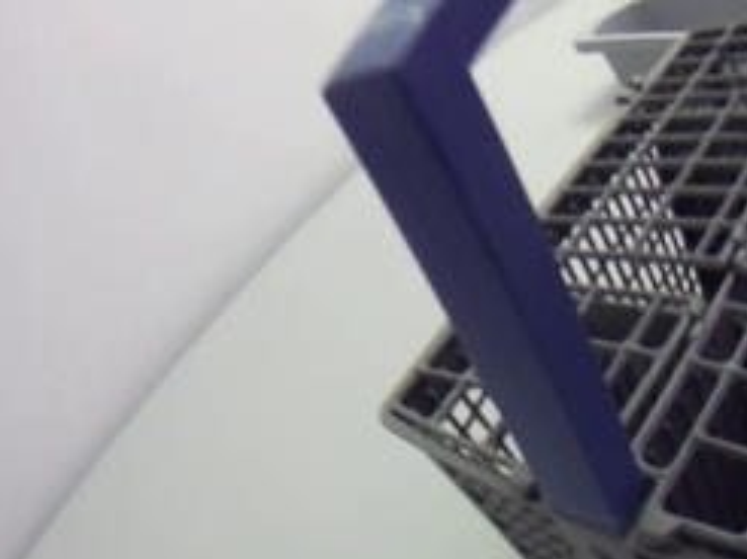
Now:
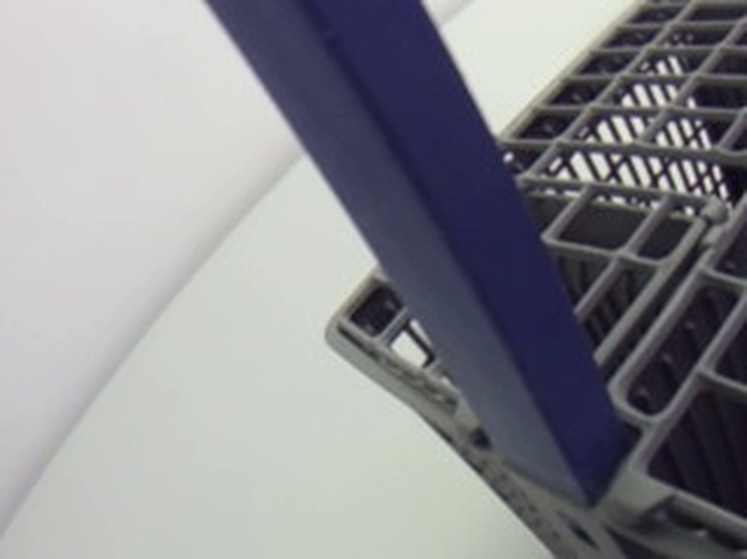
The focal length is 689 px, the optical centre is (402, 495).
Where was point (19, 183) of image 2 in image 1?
[56, 227]
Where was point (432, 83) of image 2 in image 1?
moved
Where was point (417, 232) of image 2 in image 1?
moved
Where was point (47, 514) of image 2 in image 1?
[72, 535]
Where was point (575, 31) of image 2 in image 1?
[568, 101]
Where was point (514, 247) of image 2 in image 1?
moved
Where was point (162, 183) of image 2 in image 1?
[187, 233]
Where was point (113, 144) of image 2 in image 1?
[143, 195]
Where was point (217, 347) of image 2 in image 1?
[235, 388]
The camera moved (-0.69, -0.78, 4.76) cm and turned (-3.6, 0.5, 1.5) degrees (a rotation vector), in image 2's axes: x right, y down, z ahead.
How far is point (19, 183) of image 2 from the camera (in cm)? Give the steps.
Match in image 1: (56, 227)
Lens distortion: too large to triangulate
Depth ≈ 44.6 cm
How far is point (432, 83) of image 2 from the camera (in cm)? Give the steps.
Match in image 1: it moved, so can't triangulate
Depth ≈ 6.0 cm
